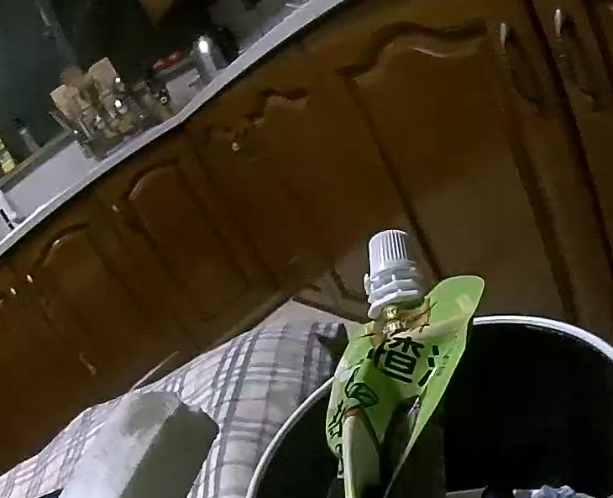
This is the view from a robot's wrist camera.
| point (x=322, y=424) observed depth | 29.4 centimetres |
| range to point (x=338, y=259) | 127.1 centimetres |
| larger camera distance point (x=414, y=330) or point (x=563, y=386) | Point (x=563, y=386) |
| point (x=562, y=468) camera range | 26.8 centimetres |
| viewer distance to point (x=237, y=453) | 31.9 centimetres |
